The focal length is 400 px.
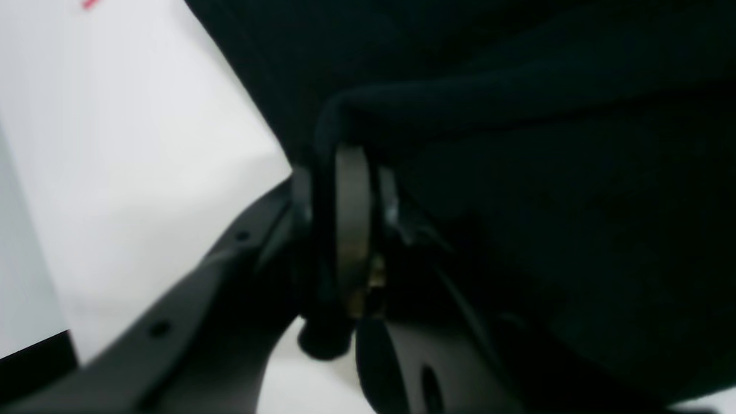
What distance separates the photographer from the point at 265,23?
0.172 meters

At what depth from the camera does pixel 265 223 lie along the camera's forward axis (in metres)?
0.090

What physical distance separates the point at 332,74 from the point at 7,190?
479mm

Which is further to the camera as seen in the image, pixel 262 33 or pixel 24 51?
pixel 24 51

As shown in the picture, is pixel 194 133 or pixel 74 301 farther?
pixel 74 301

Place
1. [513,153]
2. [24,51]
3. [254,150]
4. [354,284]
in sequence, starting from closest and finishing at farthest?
[354,284]
[513,153]
[254,150]
[24,51]

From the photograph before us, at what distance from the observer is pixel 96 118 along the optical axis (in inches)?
10.82

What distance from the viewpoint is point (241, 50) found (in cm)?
18.0

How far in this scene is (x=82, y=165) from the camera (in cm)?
29.4

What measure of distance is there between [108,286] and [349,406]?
22.5 centimetres

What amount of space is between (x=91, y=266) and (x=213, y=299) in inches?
12.66

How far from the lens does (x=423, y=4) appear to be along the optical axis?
5.85 inches

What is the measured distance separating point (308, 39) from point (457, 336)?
0.141 meters

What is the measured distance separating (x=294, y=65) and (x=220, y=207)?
101 millimetres

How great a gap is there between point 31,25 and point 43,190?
0.459 feet

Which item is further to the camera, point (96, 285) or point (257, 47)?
point (96, 285)

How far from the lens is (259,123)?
203mm

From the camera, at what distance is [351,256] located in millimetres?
94

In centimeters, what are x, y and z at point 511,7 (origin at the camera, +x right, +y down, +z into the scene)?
(4.9, -6.9, 13.9)

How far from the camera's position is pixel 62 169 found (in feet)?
1.019

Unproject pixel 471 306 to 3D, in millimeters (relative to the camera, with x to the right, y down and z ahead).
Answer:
(17, 17, 69)

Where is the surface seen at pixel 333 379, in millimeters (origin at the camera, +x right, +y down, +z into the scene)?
(-19, 90, 210)

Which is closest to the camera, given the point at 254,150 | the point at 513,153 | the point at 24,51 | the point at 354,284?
the point at 354,284
